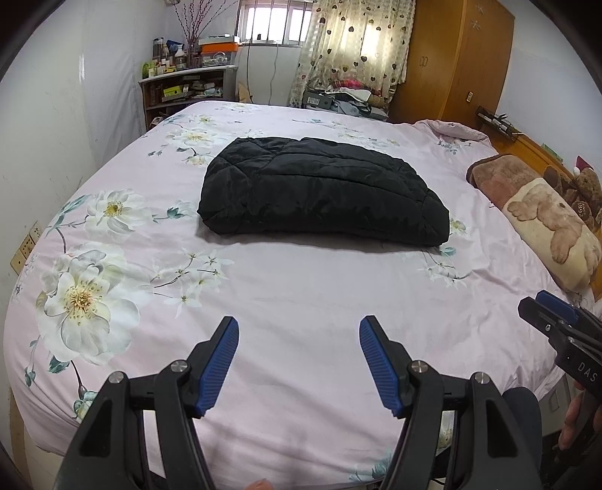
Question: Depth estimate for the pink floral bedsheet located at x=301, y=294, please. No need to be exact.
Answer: 12 inches.

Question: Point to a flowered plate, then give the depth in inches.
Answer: I can't tell, because I don't see any flowered plate.

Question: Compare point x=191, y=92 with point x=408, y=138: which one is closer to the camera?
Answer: Point x=408, y=138.

